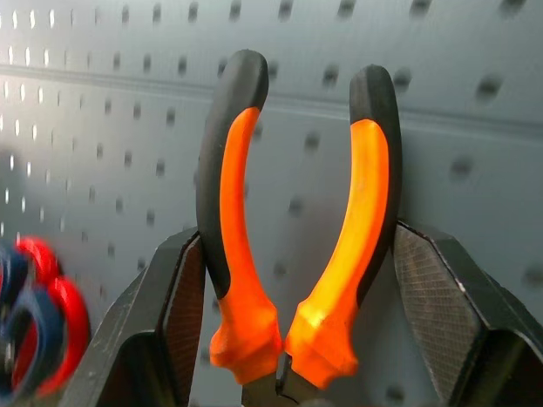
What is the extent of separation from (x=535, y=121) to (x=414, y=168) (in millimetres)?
32

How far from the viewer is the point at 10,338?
0.559ft

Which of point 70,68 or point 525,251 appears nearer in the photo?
point 525,251

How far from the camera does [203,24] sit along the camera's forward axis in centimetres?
14.5

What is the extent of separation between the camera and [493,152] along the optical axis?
0.097 metres

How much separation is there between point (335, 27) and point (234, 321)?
10.2 centimetres

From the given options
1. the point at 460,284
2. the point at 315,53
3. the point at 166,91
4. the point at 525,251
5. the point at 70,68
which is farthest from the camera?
the point at 70,68

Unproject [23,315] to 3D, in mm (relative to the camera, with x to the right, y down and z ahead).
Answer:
(-126, 57, 170)

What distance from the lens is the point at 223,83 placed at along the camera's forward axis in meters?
0.086

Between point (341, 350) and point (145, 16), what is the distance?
0.167 metres

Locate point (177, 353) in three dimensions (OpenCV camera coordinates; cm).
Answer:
(-1.8, 2.9, 6.7)

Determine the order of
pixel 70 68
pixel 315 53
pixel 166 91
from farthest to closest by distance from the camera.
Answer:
pixel 70 68, pixel 166 91, pixel 315 53

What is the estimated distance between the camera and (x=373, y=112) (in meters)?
0.087

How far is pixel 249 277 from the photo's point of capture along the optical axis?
8.6 cm

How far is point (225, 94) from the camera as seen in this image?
3.31 inches

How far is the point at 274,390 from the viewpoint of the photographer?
8.6 centimetres

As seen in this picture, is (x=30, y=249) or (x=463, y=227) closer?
(x=463, y=227)

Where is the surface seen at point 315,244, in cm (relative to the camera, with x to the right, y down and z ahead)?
(1.5, 1.4, 11.8)

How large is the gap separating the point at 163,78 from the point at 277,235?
9.1 centimetres

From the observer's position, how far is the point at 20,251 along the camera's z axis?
0.193 metres

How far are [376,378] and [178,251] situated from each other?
0.073m

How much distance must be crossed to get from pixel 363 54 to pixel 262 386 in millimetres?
105

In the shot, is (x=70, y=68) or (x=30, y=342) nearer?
(x=30, y=342)
